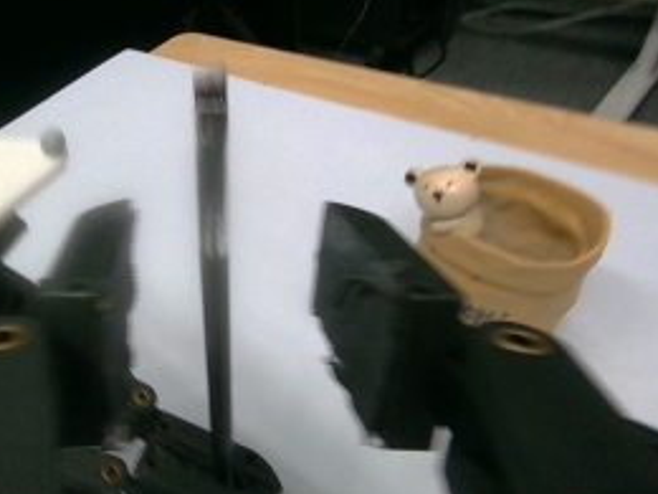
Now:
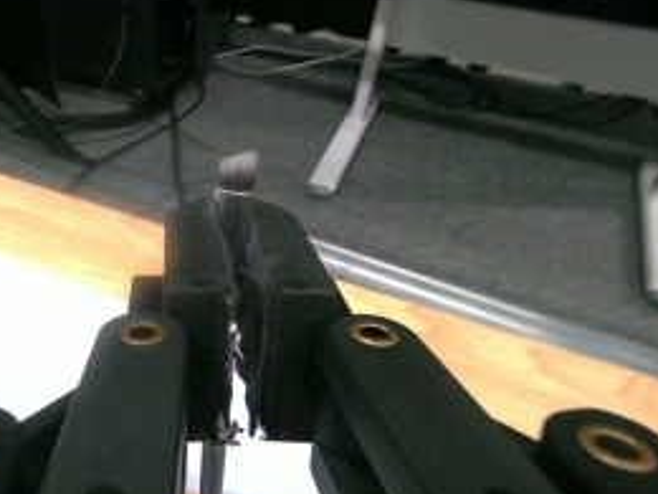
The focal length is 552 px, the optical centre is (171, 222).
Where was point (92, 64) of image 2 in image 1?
[332, 23]
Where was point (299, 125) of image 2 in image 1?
[559, 85]
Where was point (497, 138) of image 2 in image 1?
out of view
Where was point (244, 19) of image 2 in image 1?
out of view
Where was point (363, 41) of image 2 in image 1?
out of view
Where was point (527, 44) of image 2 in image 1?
out of view
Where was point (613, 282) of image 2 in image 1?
out of view
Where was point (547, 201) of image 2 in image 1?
out of view
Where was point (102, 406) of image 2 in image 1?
on the gripper
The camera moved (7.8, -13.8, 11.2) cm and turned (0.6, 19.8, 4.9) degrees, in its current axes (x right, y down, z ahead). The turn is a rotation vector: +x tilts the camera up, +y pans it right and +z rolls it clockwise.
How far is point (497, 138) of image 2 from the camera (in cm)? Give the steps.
In image 1: out of view, so can't triangulate
Depth ≈ 159.5 cm
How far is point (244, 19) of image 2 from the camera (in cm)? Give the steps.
In image 1: out of view, so can't triangulate
Depth ≈ 214.9 cm
